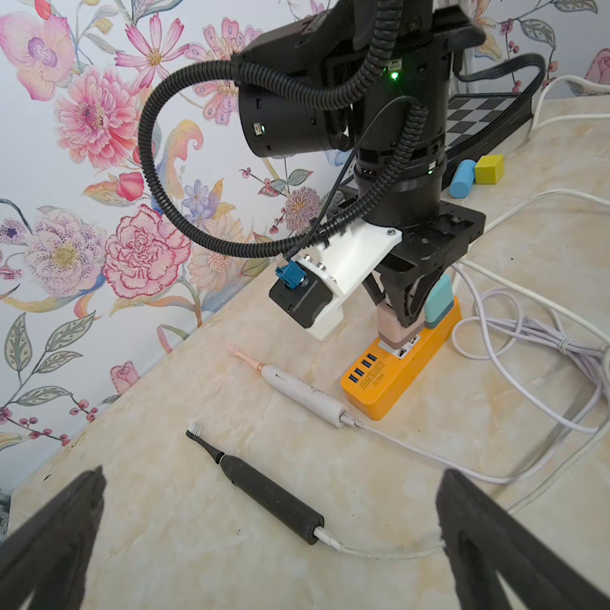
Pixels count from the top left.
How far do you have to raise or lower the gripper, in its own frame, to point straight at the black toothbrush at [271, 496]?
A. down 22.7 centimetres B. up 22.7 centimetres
A

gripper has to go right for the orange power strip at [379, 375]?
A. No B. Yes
B

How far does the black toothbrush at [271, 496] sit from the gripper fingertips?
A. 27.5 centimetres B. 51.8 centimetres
A

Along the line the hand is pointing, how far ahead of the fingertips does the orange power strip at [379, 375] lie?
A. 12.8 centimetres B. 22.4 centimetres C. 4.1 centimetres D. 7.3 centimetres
B

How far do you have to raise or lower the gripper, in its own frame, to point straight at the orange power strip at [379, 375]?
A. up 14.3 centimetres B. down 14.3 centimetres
B

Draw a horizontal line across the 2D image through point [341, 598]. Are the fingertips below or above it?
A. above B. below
A

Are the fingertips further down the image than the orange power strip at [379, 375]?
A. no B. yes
B

